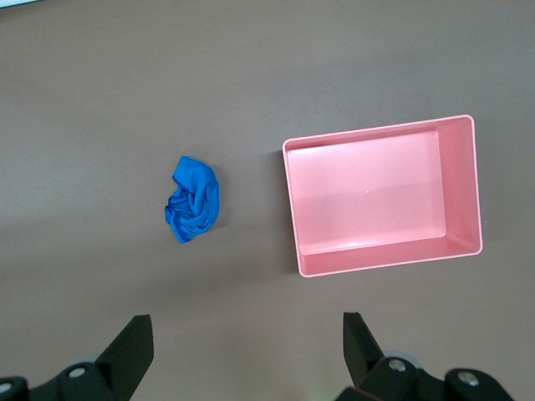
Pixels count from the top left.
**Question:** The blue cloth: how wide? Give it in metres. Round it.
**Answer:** 0.10 m

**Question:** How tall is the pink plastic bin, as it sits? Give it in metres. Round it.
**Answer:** 0.09 m

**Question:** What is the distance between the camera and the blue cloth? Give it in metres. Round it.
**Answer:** 0.62 m

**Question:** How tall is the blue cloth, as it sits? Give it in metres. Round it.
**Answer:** 0.04 m

